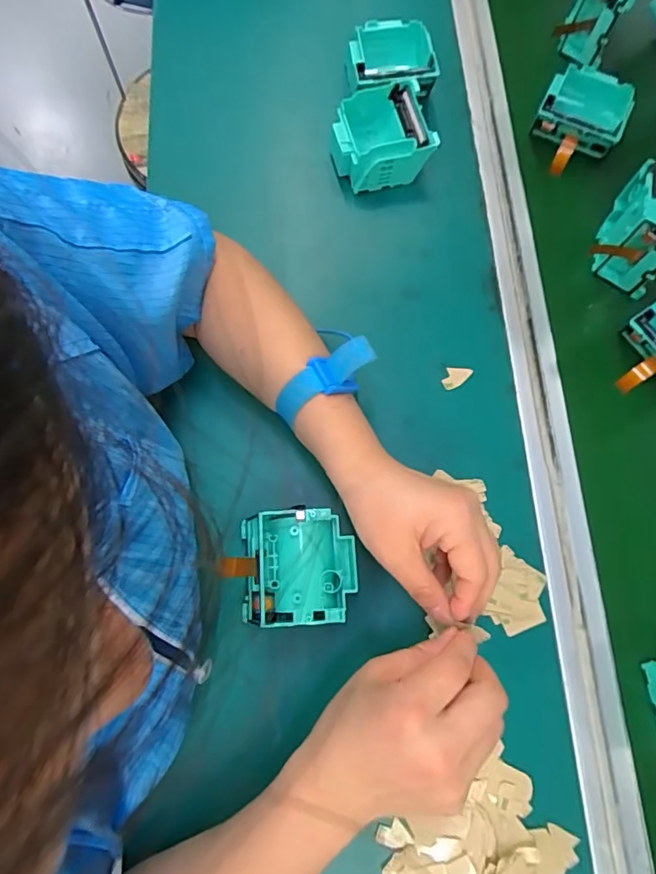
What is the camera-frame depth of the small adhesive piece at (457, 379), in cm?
40.3
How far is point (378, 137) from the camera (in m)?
0.418
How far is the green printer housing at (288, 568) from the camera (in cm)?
34.9
